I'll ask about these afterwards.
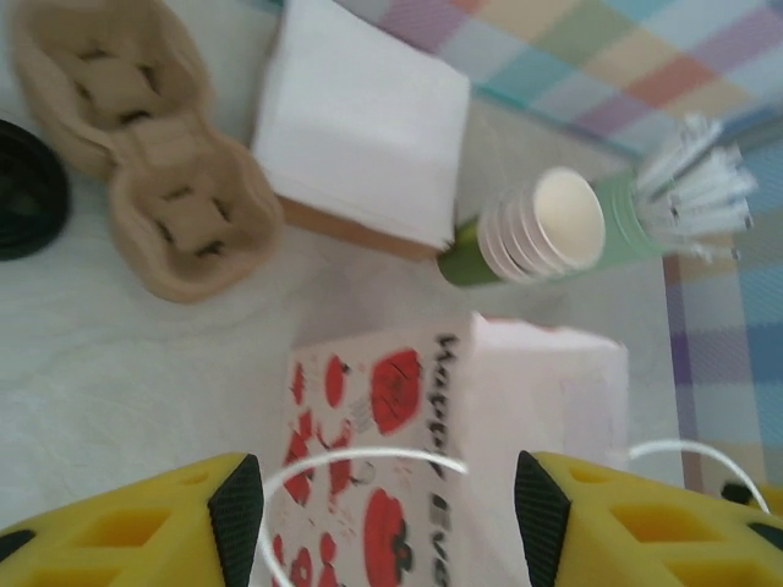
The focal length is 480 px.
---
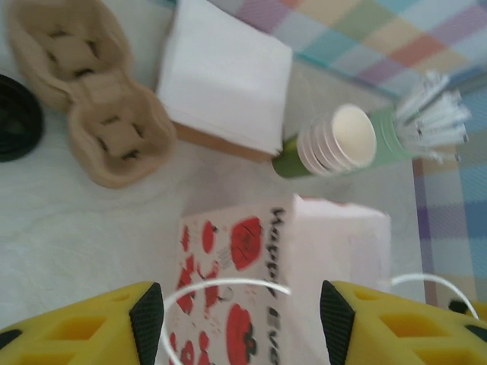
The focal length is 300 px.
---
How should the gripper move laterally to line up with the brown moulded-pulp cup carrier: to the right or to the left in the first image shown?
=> Left
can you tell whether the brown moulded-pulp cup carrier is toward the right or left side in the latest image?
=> Left
